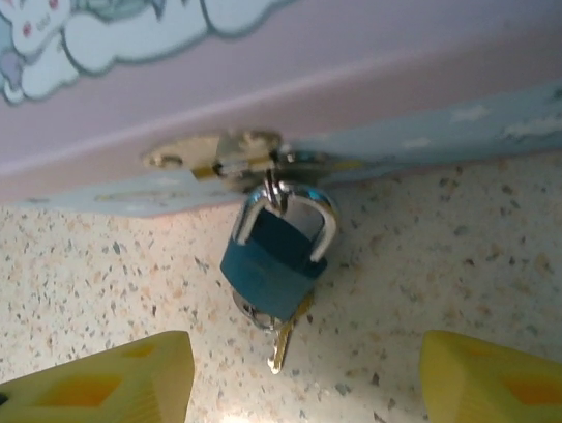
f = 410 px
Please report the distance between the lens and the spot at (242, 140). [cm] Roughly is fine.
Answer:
6
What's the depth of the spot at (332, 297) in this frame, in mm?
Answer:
117
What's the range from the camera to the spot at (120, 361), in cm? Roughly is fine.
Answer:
8
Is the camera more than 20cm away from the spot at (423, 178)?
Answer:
No.
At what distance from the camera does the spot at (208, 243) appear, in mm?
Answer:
138
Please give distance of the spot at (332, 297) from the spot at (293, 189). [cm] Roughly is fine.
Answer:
5
